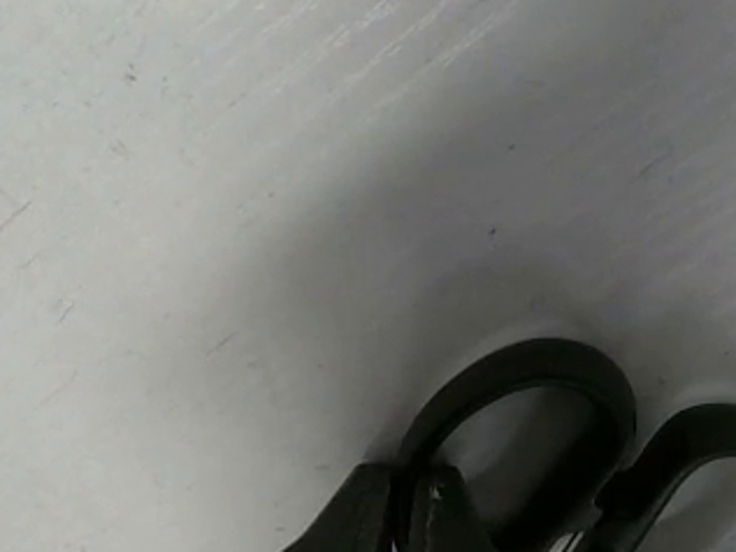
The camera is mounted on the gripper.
(1) What's the distance from my viewpoint to the scissors @ column 690, row 513 in meters? Return JSON.
Solution: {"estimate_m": 0.146}
